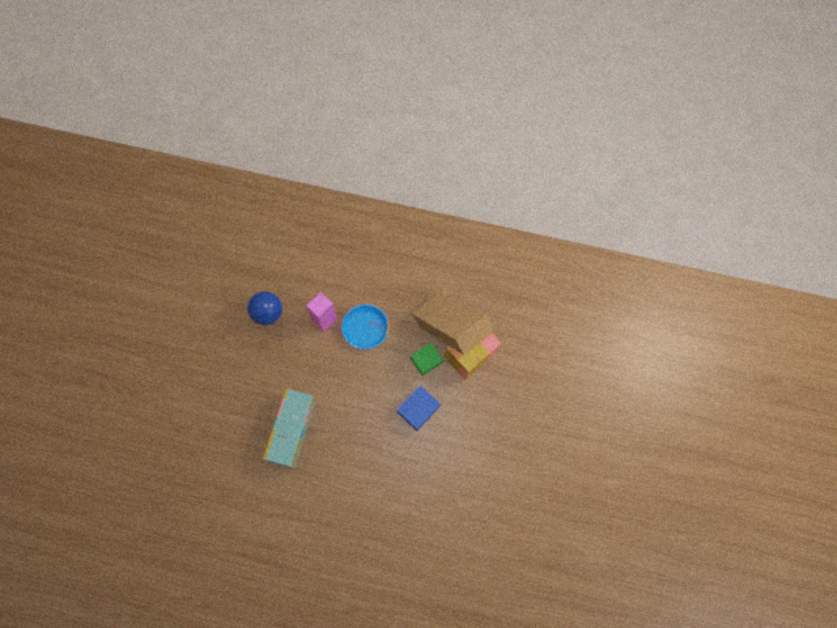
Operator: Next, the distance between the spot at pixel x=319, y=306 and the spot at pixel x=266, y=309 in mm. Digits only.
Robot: 92
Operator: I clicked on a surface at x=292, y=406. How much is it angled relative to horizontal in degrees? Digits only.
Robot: 0
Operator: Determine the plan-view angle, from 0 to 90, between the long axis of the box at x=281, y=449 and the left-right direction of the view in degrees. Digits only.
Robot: 76
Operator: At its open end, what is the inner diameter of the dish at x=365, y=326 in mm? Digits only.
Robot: 74
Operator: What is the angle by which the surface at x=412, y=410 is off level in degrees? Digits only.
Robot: 1
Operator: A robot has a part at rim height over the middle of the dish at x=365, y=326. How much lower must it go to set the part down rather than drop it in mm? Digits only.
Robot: 12
